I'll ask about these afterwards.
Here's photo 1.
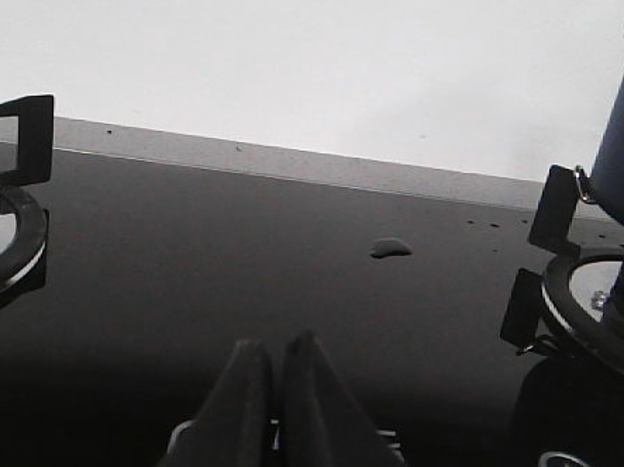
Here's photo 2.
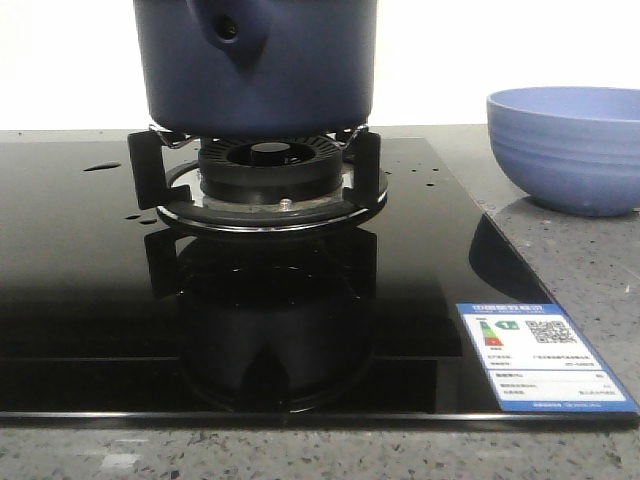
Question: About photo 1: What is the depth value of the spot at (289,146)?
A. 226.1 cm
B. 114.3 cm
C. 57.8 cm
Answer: C. 57.8 cm

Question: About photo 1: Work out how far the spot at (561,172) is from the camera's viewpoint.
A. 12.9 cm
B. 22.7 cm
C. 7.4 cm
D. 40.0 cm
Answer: D. 40.0 cm

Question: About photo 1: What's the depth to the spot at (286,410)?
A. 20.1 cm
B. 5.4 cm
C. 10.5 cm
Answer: C. 10.5 cm

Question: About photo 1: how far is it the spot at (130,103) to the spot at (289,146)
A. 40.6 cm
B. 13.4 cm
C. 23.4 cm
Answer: B. 13.4 cm

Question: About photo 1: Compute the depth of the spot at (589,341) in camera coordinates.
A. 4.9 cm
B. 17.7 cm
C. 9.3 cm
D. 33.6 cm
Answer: D. 33.6 cm

